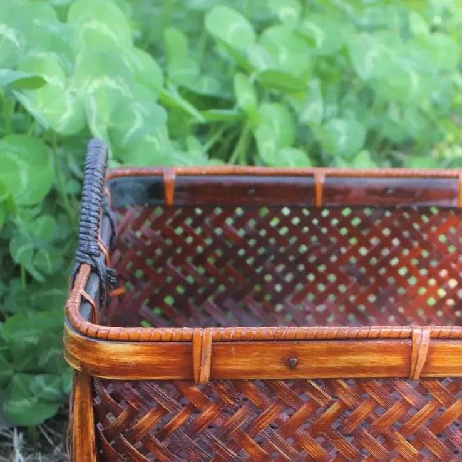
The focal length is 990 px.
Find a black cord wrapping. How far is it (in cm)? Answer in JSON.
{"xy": [94, 216], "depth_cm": 41.7}
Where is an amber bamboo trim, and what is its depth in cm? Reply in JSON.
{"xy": [419, 350], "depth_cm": 37.7}
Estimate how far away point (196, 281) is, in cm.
56.8
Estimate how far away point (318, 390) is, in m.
0.385
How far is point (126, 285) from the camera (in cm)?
55.2
